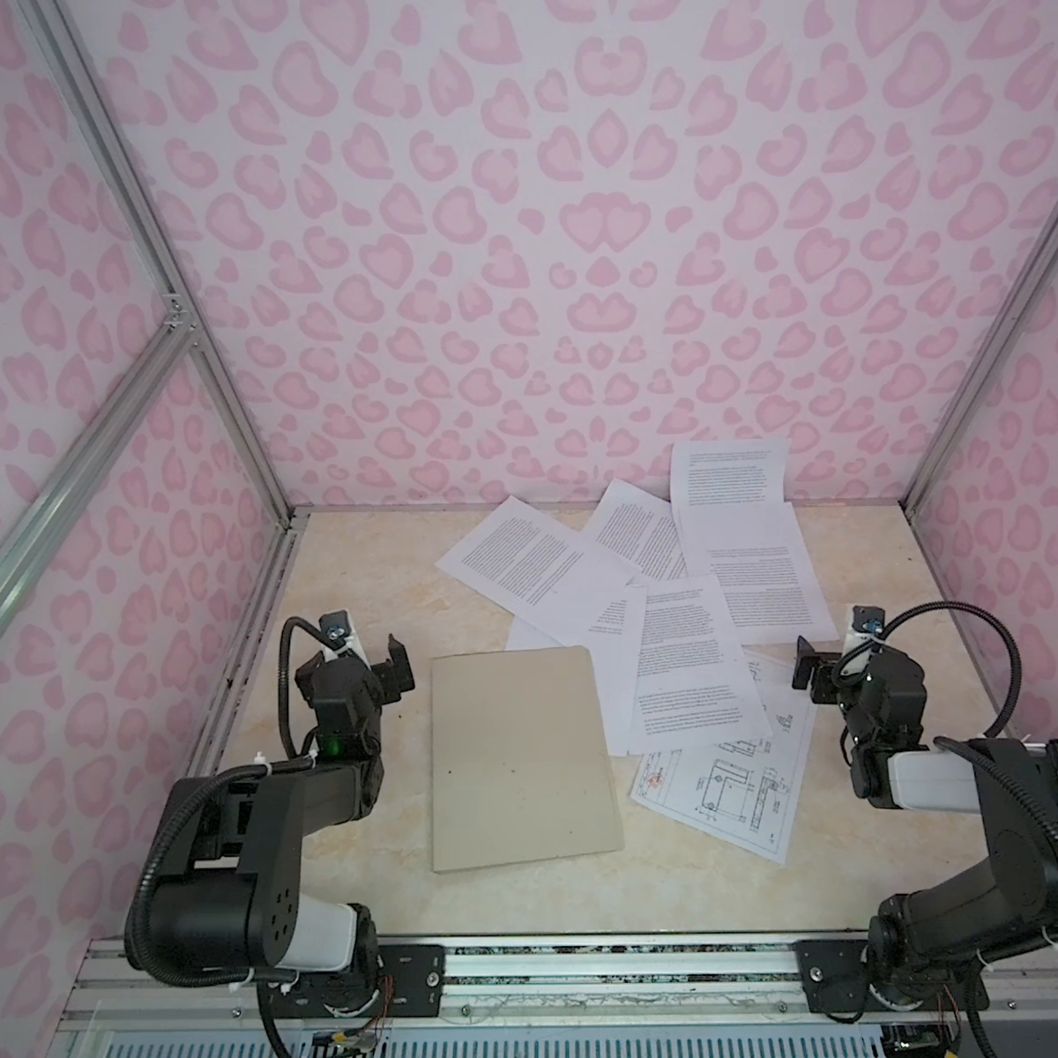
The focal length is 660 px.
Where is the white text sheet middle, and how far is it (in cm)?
(625, 507), 123.4 cm
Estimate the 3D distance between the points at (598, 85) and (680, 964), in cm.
103.2
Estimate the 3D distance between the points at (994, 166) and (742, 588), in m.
0.66
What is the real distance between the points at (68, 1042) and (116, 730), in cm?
33.5
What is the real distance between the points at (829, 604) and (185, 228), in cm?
109.5
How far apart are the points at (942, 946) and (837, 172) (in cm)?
88.0
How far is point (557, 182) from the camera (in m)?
0.85
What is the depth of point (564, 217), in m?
0.89
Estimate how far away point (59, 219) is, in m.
0.74
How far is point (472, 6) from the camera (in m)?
0.72
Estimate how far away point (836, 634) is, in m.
1.05
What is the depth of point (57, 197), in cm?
73.3
